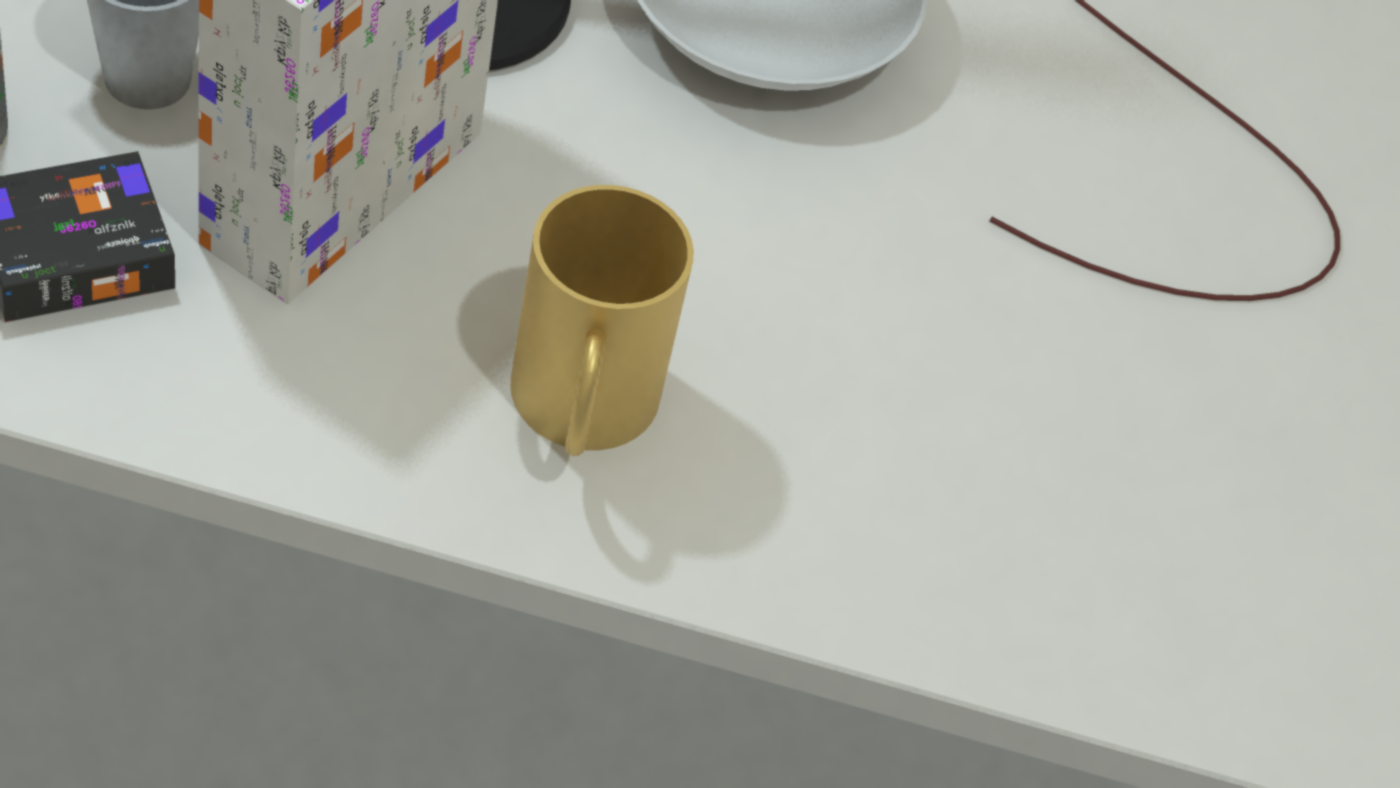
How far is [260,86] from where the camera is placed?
1227mm

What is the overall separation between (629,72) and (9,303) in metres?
0.381

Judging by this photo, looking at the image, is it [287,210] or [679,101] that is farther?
[679,101]

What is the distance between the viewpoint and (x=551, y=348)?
49.49 inches

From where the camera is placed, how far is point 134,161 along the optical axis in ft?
4.400

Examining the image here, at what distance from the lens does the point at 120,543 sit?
2154 mm

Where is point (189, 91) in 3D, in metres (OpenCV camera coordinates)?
(-0.279, -0.165, 1.415)

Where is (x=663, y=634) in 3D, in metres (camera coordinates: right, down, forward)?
(-0.018, 0.118, 1.266)

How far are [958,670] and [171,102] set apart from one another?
1.724ft

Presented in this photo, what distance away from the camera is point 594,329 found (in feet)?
4.041

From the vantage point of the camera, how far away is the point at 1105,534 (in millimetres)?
1328

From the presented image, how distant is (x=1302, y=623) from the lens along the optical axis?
4.308ft

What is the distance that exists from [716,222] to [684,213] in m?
0.018

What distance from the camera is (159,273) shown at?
4.319ft

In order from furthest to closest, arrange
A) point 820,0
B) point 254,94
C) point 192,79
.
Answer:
point 820,0, point 192,79, point 254,94

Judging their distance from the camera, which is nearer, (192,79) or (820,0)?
(192,79)

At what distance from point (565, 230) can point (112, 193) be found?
9.46 inches
